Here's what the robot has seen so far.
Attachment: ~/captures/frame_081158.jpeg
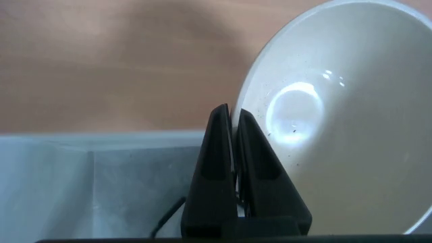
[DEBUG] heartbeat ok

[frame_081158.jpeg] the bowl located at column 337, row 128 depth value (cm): 17.4
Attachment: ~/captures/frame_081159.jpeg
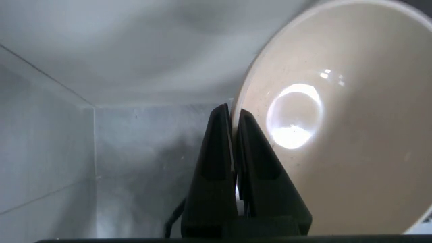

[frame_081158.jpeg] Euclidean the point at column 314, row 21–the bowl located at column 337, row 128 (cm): 9.4
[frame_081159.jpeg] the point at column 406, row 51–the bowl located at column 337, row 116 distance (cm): 5.9
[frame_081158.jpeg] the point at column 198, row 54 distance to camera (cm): 21.4
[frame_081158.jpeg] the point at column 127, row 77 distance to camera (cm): 18.8
